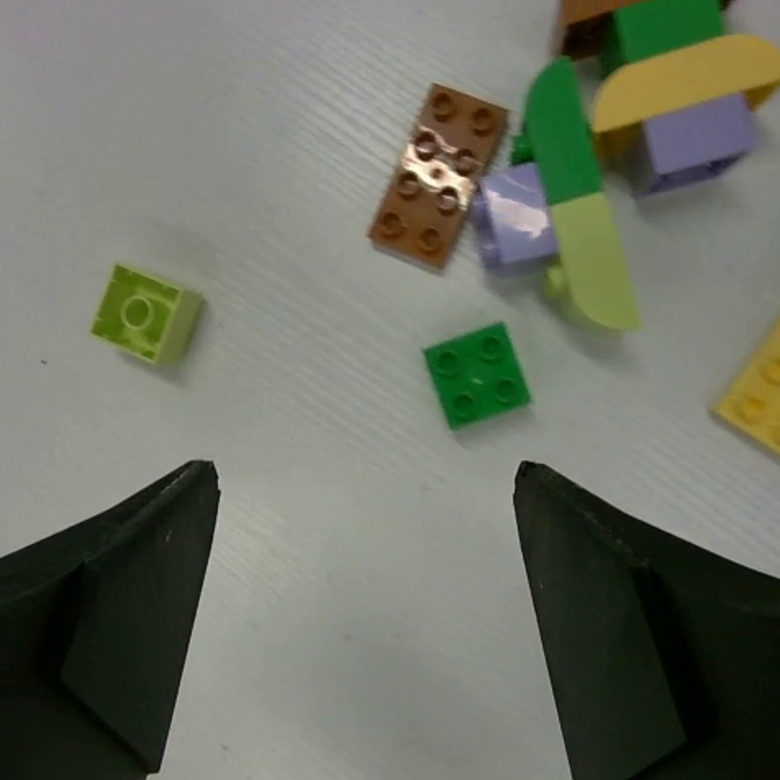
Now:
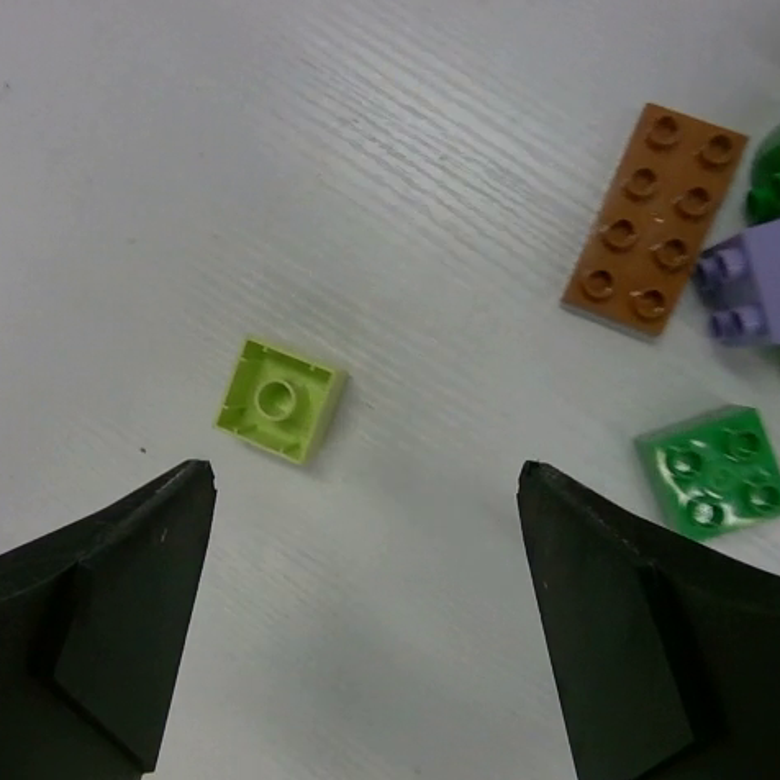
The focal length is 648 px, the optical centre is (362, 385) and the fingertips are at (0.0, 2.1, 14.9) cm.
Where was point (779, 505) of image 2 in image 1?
[519, 398]
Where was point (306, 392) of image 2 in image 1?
[161, 307]
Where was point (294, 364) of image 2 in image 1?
[153, 285]
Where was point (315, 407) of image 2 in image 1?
[167, 319]
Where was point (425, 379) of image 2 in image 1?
[264, 303]
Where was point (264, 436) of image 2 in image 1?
[128, 342]
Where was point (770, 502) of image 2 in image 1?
[513, 396]
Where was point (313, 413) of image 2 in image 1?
[165, 324]
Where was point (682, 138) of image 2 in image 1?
[455, 110]
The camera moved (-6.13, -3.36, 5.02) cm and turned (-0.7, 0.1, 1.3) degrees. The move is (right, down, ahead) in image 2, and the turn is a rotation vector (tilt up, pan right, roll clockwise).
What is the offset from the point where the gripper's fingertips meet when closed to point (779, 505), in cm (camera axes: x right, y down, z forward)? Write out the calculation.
Same point in image 1: (519, 398)
Lens distortion: small
Corrected for the turn = (519, 398) rotated by (0.7, -0.1, -1.3) degrees = (518, 387)
Parallax in x = 518 - 779 = -261 px
Pixels from centre = 518 - 362 = 156 px
Depth = (focal length × move right - pixels from centre × move ahead) / parallax = (648 × (-6.13) - 156 × 5.02) / (-261) = (-3972.24 - 783.12) / (-261) = -4755.36 / (-261) = 18.2 cm
Right of the camera ≈ 11.9 cm
Down from the camera ≈ 3.4 cm
From the fingertips = (right, down, depth) - fingertips = (11.9, 3.4, 18.2) - (0.0, 2.1, 14.9) = (11.9, 1.3, 3.3) cm
Would the fingertips close on that exact spot? no
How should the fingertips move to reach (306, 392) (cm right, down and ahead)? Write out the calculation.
Same point in image 1: (161, 307)
Lens distortion: small
Corrected for the turn = (161, 307) rotated by (0.7, -0.1, -1.3) degrees = (158, 304)
Parallax in x = 158 - 306 = -148 px
Pixels from centre = 158 - 362 = -204 px
Depth = (focal length × move right - pixels from centre × move ahead) / parallax = (648 × (-6.13) - (-204) × 5.02) / (-148) = (-3972.24 - (-1024.08)) / (-148) = -2948.16 / (-148) = 19.9 cm
Right of the camera = (x - centre x) × depth / focal length = (306 - 362) × 19.9 / 648 = -1.7 cm
Down from the camera = (y - centre y) × depth / focal length = (392 - 385) × 19.9 / 648 = 0.2 cm
From the fingertips = (right, down, depth) - fingertips = (-1.7, 0.2, 19.9) - (0.0, 2.1, 14.9) = (-1.7, -1.9, 5.0) cm
Would the fingertips close on that exact spot? no
